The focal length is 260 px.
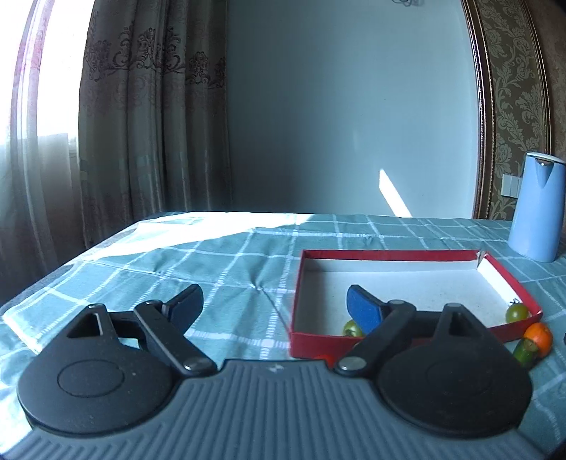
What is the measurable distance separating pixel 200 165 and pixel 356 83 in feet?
2.646

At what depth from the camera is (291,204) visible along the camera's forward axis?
127.3cm

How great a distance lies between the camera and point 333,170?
45.25 inches

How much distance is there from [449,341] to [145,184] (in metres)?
0.944

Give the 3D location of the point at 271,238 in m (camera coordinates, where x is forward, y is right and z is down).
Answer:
(0.514, -0.008, 0.027)

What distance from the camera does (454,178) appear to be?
3.015ft

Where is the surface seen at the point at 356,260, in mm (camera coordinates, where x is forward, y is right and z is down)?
(372, 119, 53)

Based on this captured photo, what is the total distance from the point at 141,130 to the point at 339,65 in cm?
87.1

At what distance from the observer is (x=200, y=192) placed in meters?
1.226

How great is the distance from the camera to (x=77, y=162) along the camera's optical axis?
0.617 meters

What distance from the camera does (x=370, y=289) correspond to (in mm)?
327

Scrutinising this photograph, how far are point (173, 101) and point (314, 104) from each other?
2.004 ft

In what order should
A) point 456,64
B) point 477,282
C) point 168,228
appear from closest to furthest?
point 477,282, point 168,228, point 456,64

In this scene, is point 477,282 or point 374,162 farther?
point 374,162

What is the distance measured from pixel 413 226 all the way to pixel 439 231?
70 mm

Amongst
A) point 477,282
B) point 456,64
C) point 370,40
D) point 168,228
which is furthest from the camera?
point 370,40

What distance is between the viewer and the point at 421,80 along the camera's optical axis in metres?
0.874

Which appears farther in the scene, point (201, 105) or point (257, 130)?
point (257, 130)

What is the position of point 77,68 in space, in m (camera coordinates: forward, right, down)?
(0.525, -0.605, -0.475)

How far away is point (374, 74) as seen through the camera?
95.6 centimetres

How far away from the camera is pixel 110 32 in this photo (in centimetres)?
62.1

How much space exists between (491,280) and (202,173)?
1.183 meters

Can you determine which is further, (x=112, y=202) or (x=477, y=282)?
(x=112, y=202)
